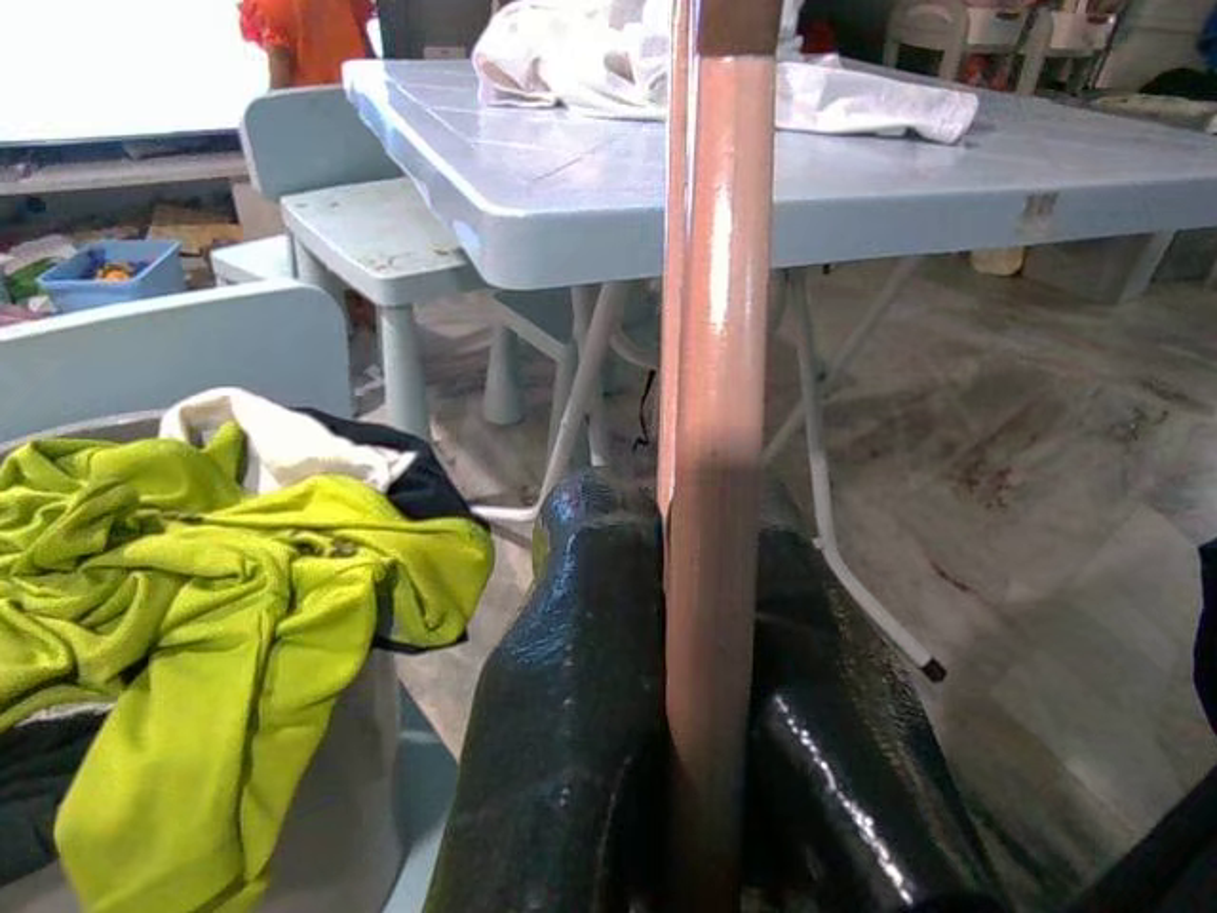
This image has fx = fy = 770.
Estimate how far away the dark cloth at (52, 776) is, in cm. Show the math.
True size ≈ 5.3 cm
Edge pixels: (52, 719), (52, 860)
Apparent size = 860 - 719 = 141 px
Distance = focal length · true size / apparent size = 770 · 5.3 / 141 = 28.9 cm
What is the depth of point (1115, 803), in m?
0.97
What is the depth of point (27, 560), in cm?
34.7
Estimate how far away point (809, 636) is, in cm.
6.2
